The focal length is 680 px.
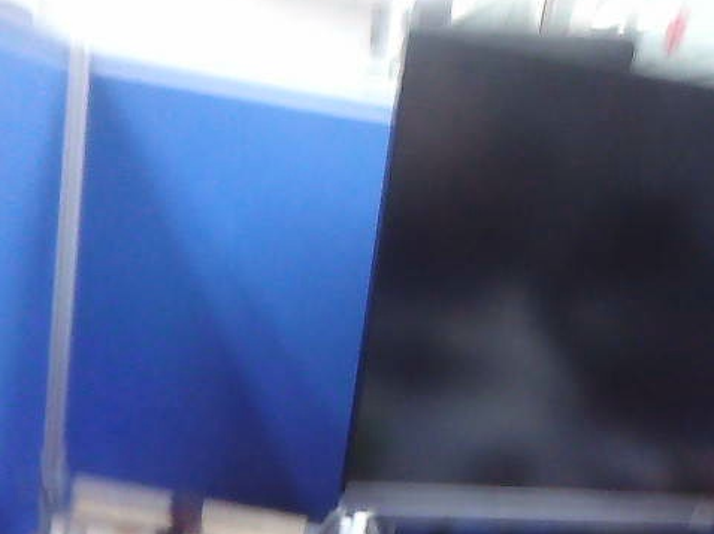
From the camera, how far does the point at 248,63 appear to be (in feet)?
1.895

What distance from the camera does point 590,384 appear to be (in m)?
0.522

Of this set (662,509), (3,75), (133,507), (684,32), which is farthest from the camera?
(684,32)

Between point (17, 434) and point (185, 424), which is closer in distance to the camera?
point (17, 434)

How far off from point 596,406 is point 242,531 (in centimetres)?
28.0

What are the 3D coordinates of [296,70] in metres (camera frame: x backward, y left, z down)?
(-0.582, 0.051, -0.168)

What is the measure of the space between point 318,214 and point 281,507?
0.960 feet

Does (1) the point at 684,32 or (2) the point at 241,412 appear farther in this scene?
(1) the point at 684,32

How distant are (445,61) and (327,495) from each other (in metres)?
0.437

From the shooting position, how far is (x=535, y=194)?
1.616 ft

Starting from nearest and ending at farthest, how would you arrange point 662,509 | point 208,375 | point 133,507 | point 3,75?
point 3,75 < point 133,507 < point 662,509 < point 208,375

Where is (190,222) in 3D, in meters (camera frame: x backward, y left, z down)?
(-0.596, 0.142, -0.038)

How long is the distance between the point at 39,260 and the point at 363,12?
2.337m

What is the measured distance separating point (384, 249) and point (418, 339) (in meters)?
0.073

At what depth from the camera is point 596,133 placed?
19.41 inches

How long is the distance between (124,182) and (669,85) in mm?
442

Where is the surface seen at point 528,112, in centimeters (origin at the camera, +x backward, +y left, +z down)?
(-48.1, -12.4, -11.2)

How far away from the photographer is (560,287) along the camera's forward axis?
0.505 metres

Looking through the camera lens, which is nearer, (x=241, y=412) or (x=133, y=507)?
(x=133, y=507)

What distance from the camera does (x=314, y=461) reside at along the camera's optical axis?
669 mm

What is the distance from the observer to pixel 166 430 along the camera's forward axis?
25.23 inches

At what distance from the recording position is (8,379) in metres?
0.483

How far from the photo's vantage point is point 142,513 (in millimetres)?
467
